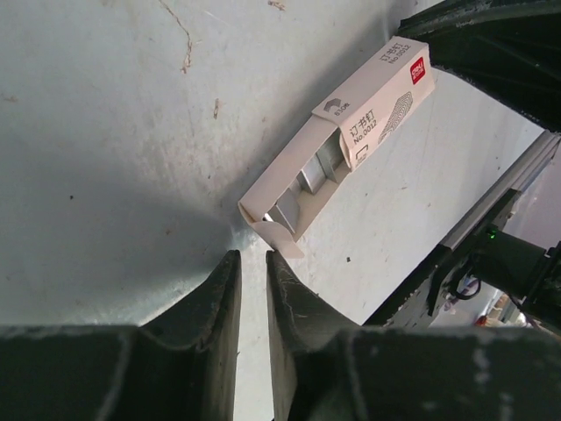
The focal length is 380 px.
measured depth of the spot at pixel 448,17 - 15 cm
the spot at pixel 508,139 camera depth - 40 cm
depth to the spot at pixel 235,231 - 15 cm
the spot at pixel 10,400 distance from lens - 3 cm
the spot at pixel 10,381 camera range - 3 cm
